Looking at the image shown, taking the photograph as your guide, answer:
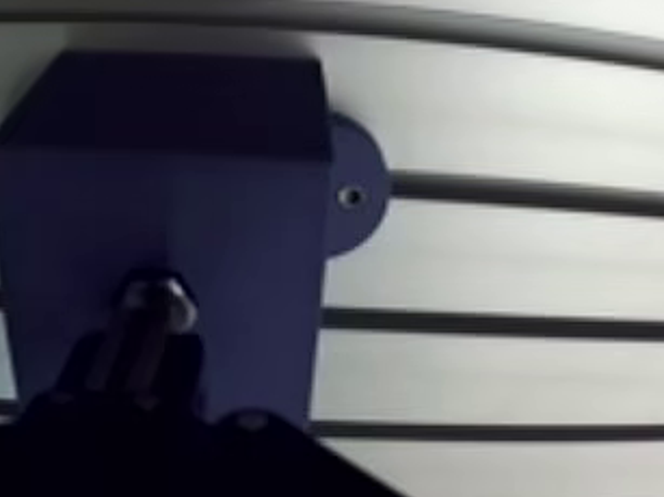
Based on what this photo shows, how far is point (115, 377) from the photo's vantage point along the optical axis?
0.142 meters

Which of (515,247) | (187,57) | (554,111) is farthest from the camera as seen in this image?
(515,247)

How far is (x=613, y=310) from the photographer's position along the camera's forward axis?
0.278 metres

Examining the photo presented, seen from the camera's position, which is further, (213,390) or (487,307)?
(487,307)

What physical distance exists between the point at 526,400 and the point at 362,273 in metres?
0.084

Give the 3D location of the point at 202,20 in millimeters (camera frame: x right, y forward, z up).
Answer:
(-36, 225, 64)

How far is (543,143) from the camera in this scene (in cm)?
24.5

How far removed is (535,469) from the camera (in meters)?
0.315

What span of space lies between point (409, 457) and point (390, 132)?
0.132 m

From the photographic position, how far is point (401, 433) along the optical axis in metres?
0.304

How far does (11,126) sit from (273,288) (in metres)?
0.069

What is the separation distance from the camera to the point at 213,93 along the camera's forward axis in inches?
7.76

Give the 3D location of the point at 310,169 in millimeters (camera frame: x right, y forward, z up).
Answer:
(-4, 168, 16)

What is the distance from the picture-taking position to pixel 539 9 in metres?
0.223

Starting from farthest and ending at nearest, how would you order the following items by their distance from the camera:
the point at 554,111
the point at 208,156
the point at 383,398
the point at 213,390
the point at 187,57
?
1. the point at 383,398
2. the point at 554,111
3. the point at 187,57
4. the point at 213,390
5. the point at 208,156

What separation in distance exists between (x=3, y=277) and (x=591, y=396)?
215 mm

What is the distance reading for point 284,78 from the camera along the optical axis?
0.689ft

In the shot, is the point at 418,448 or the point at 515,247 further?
the point at 418,448

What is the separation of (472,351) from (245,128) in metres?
0.137

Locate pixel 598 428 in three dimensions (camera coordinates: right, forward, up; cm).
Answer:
(10.6, 31.2, -7.1)

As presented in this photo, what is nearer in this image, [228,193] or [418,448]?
[228,193]

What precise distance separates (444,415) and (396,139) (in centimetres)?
11.1

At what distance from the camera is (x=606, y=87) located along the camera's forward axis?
0.236 metres
